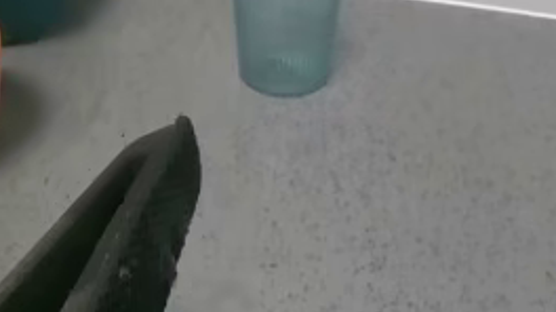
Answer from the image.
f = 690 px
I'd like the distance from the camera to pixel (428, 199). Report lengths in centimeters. 43.9 centimetres
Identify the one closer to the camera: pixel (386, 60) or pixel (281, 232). Pixel (281, 232)
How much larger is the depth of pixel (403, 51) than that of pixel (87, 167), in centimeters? 13.5 centimetres
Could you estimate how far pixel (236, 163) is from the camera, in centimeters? 46.6 centimetres
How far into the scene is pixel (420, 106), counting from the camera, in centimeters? 52.5 centimetres
